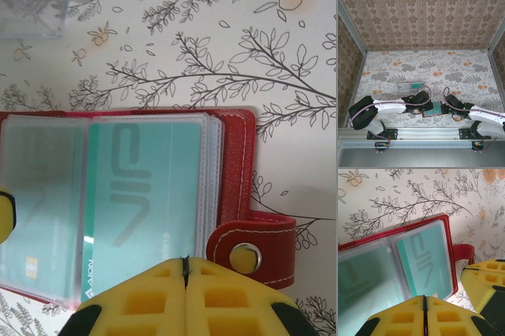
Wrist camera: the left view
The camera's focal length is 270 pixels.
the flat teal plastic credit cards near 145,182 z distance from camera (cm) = 12.1
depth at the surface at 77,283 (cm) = 13.5
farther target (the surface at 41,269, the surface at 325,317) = surface at 41,269
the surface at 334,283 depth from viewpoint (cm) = 9.6
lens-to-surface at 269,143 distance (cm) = 10.9
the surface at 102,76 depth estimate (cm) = 14.7
